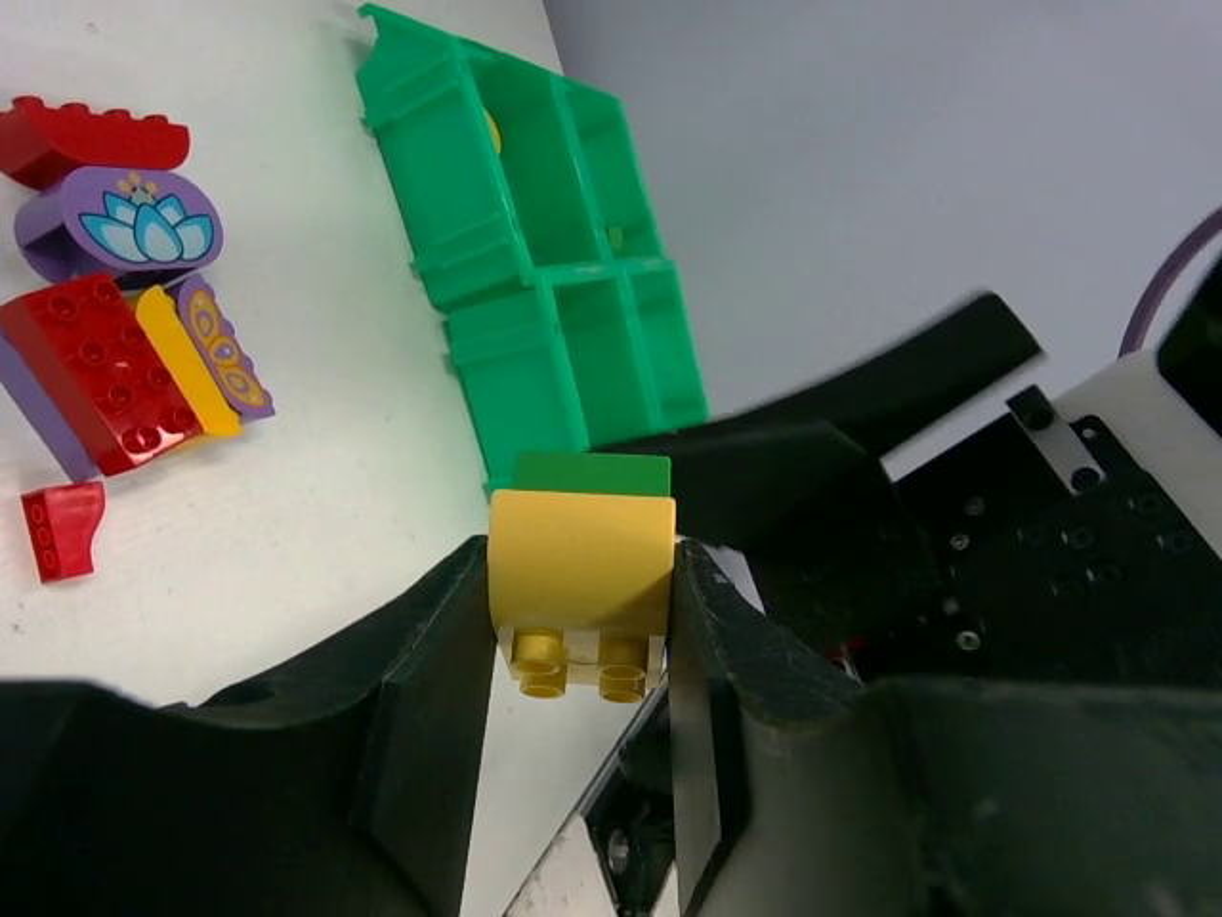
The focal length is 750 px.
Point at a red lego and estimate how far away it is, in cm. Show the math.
Position in the image: (73, 329)
Edge pixels: (47, 288), (149, 458)
Size in the image = sqrt((149 - 47)^2 + (458 - 288)^2) = 198 px
Real size ≈ 6.1 cm
Depth = focal length * real size / size in the image = 750 * 6.1 / 198 = 23.1 cm
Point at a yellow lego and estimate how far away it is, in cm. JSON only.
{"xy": [579, 562], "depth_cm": 12.5}
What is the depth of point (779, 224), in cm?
72.3
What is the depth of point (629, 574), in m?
0.125
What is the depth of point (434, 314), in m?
0.468
